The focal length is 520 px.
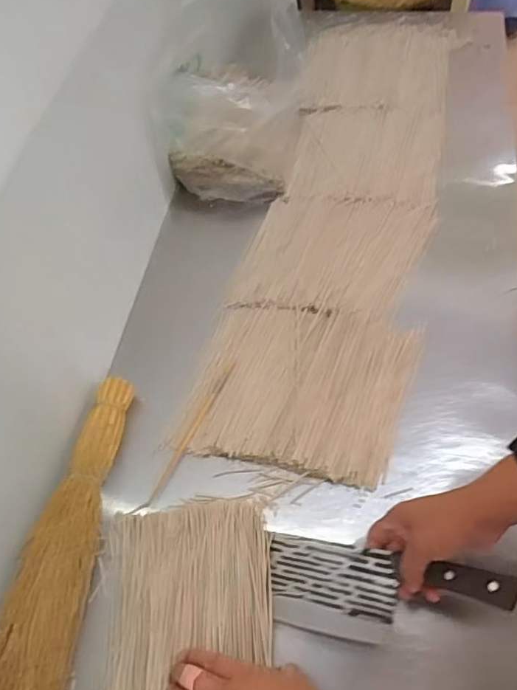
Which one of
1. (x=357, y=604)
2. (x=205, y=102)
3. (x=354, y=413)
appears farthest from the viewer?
(x=205, y=102)

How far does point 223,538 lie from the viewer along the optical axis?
598 mm

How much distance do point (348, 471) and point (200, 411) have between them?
216 mm

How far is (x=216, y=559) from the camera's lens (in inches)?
23.07

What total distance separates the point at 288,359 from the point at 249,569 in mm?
291

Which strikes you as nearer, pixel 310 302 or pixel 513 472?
pixel 513 472

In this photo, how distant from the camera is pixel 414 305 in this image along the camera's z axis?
0.784 metres

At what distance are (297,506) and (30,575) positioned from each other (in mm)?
317

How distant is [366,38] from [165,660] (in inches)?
47.73

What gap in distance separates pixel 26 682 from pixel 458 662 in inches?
27.30

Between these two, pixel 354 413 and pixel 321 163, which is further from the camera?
pixel 321 163

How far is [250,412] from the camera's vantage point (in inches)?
27.41

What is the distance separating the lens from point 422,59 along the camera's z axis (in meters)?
1.136

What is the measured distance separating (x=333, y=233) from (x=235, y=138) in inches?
8.75

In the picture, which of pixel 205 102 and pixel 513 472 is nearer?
pixel 513 472

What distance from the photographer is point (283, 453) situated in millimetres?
662

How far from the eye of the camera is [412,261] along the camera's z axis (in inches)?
33.08

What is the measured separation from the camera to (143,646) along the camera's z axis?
21.66 inches

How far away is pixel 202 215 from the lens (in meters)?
0.985

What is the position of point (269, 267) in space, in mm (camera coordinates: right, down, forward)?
(18, -123, 867)

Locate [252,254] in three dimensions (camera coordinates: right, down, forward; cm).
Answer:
(-1.0, -15.0, 90.0)

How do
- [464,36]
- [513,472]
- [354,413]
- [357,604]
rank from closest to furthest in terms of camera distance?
[513,472], [357,604], [354,413], [464,36]

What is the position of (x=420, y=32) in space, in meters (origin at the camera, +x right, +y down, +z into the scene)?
(0.349, -0.665, 1.169)
